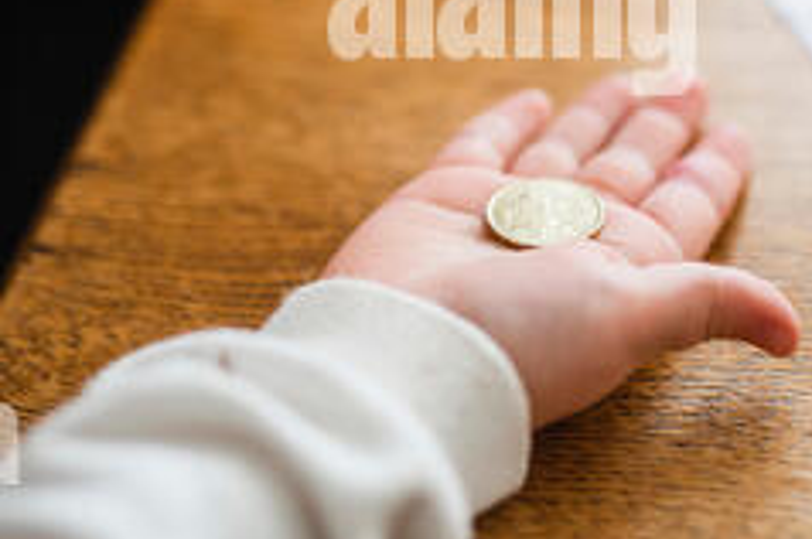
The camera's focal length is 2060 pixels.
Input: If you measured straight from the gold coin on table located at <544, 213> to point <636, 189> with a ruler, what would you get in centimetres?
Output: 2.5 cm
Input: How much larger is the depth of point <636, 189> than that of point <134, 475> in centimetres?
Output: 6.9 cm
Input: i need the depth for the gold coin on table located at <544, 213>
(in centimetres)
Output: 43.9 cm
